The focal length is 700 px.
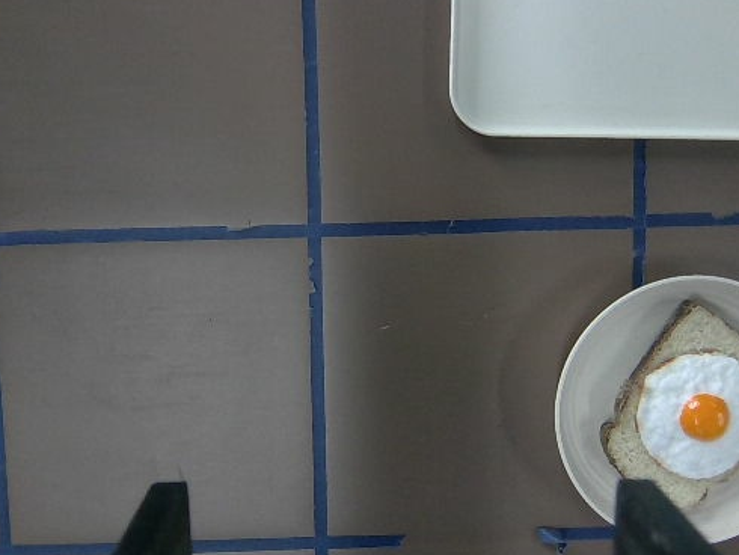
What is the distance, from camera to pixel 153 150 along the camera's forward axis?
0.50 meters

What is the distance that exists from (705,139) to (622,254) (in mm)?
102

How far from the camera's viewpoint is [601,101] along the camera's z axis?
51.0 cm

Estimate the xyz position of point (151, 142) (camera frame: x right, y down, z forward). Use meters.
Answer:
(-0.158, -0.098, 0.499)

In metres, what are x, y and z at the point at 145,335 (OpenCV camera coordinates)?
(-0.166, 0.043, 0.515)

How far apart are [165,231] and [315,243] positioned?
0.11 m

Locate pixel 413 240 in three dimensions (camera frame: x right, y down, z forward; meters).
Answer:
(0.033, -0.027, 0.517)

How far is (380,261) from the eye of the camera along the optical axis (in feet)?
1.70

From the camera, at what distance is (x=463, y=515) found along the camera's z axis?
1.782ft

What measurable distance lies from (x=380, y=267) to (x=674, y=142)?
23.4cm

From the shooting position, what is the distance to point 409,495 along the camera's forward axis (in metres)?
0.54

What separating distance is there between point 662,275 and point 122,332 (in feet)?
1.32

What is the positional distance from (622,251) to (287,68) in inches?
11.05

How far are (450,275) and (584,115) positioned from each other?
15.1cm

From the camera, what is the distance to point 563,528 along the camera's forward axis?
54.8cm

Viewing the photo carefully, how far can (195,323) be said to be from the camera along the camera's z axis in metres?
0.52

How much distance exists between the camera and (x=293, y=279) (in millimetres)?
516

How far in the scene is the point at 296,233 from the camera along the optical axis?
512 millimetres
